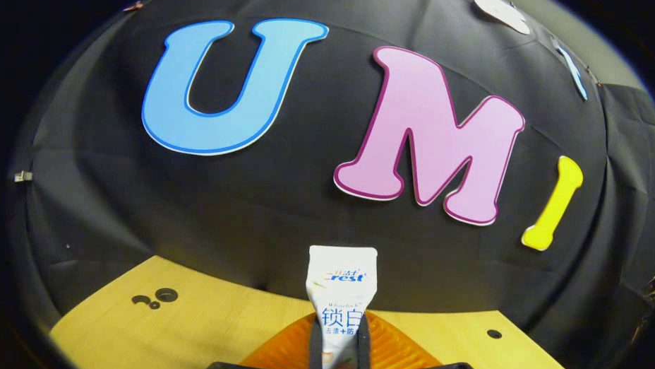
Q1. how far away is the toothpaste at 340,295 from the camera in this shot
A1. Approx. 11.8 centimetres.

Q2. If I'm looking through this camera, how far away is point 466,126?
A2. Approx. 33.3 centimetres.

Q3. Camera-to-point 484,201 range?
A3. Approx. 36.0 centimetres.

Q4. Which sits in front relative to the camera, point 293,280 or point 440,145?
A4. Point 440,145.

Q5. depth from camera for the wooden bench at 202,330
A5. Approx. 28.3 centimetres.

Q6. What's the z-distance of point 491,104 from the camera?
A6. Approx. 32.2 centimetres.

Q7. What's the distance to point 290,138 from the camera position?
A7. Approx. 34.8 centimetres.

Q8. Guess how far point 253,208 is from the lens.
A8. Approx. 38.2 centimetres.

